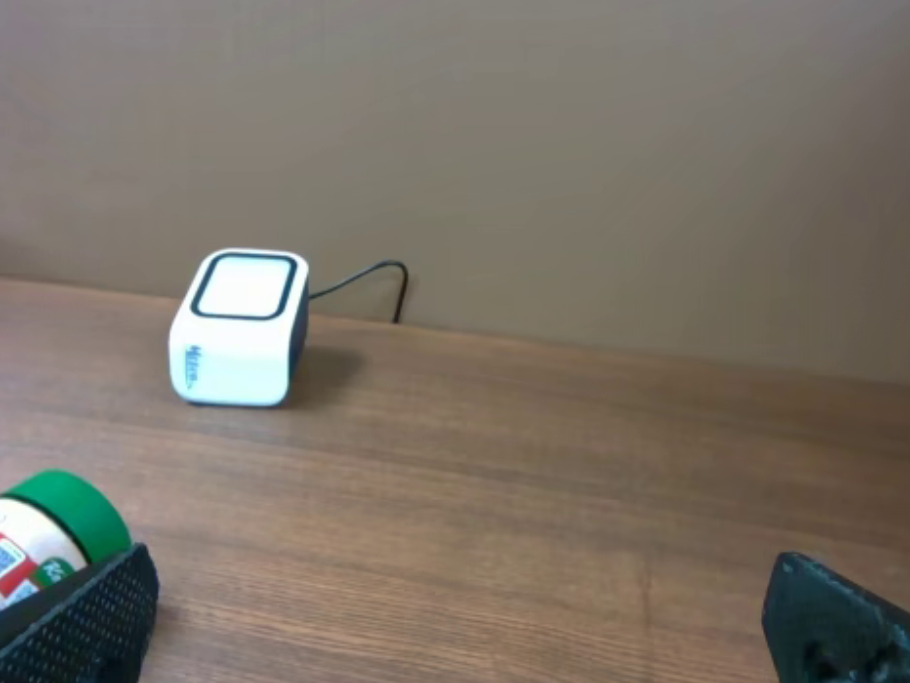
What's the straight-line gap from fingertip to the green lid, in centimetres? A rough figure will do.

27 cm.

